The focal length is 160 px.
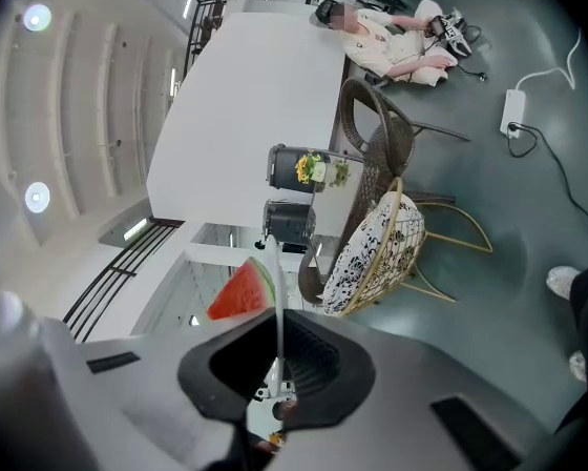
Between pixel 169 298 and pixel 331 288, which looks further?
pixel 169 298

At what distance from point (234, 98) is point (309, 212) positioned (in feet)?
7.283

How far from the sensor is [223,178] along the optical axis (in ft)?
7.986

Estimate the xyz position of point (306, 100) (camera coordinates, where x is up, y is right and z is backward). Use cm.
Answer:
(204.9, 21.6, -195.7)

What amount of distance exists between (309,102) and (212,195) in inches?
87.96

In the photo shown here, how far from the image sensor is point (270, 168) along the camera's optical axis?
71.93 inches

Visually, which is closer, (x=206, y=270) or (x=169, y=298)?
(x=169, y=298)

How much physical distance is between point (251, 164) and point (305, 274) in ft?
6.574

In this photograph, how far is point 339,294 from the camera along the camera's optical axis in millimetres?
343

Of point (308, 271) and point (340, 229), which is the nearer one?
point (340, 229)

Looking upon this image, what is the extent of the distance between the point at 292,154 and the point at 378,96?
4.739 feet

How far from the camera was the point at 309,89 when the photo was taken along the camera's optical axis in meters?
1.877

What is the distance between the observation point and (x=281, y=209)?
2.183 metres

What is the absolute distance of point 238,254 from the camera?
2.274 metres

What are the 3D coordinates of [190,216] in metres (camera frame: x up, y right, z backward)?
(0.368, -2.026, -2.732)

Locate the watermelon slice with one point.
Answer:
(245, 292)

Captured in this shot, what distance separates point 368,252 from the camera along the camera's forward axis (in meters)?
0.312

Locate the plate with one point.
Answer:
(278, 292)

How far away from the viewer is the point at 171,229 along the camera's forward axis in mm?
2734
